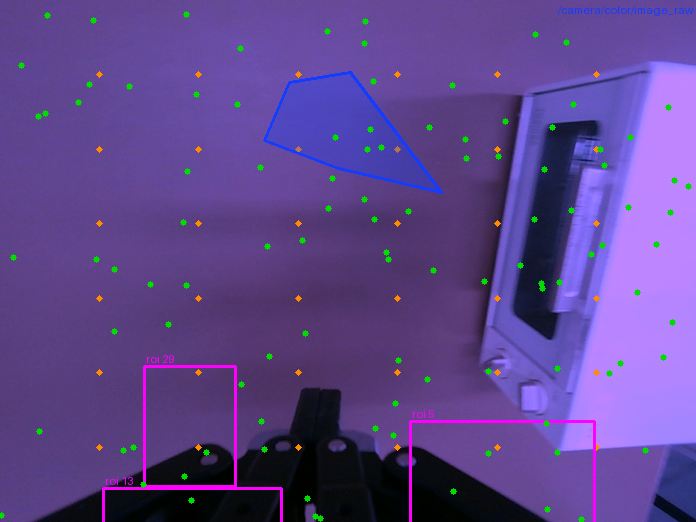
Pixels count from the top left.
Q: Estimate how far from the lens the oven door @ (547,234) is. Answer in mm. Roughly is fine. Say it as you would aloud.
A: four hundred fifty-two millimetres
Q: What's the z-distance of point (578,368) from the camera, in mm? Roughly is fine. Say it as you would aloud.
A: three hundred ninety-two millimetres
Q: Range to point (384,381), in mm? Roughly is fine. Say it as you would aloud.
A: five hundred ninety-four millimetres
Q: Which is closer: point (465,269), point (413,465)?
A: point (413,465)
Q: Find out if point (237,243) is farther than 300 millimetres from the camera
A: yes
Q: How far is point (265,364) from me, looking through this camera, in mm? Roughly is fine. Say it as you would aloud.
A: five hundred fifty-five millimetres
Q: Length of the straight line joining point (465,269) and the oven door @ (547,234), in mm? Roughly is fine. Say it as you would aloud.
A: one hundred thirty-six millimetres
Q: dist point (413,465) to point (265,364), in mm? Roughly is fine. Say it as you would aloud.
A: four hundred eighty-three millimetres
